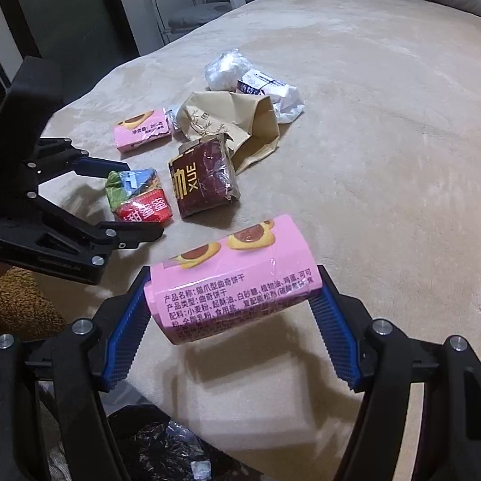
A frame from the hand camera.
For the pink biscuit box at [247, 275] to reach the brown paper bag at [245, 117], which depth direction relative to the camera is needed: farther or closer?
farther
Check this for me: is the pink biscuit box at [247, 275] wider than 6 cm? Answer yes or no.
no
